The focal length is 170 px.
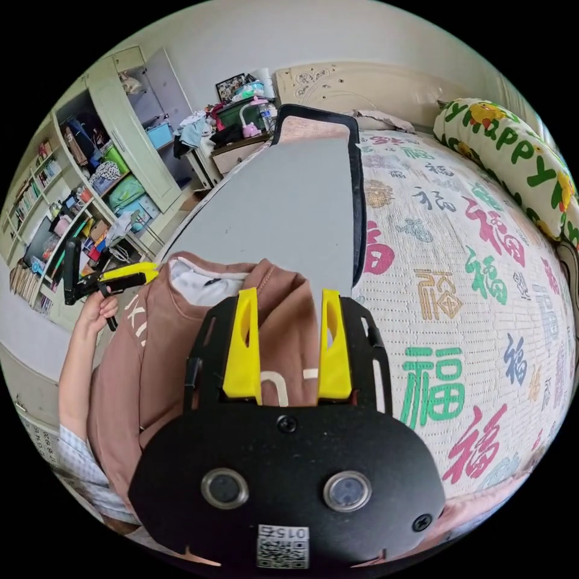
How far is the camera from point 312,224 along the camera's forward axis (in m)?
0.324

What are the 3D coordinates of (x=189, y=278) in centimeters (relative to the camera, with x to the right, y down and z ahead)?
(-19.5, -2.9, 28.9)

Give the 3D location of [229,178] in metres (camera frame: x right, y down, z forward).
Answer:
(-0.278, -0.517, 0.634)

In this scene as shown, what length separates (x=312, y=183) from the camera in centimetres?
42.1

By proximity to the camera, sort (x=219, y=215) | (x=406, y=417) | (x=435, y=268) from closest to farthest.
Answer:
(x=406, y=417) → (x=435, y=268) → (x=219, y=215)

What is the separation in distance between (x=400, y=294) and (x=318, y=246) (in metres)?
0.157

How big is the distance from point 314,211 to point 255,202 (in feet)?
0.614

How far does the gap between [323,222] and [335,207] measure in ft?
0.193

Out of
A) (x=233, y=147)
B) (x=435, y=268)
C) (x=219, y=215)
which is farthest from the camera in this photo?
(x=233, y=147)

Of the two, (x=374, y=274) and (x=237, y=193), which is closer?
(x=374, y=274)

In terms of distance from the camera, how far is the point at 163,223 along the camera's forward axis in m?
1.737

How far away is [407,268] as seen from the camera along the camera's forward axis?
23.8 centimetres

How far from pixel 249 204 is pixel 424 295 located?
0.464 m

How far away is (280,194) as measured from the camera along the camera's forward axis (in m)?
0.423

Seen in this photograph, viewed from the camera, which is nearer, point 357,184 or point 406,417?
point 406,417

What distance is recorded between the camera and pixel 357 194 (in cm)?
35.8

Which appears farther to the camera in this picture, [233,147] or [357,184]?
[233,147]

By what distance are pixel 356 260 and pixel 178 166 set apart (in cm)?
292.4

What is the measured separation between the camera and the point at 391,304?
21.8 centimetres

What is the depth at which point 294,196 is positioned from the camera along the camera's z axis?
0.397 meters

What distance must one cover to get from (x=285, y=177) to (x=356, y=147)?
445mm

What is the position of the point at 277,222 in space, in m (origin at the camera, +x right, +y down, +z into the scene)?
(-0.031, -0.157, 0.352)

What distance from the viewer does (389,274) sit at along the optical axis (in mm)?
241
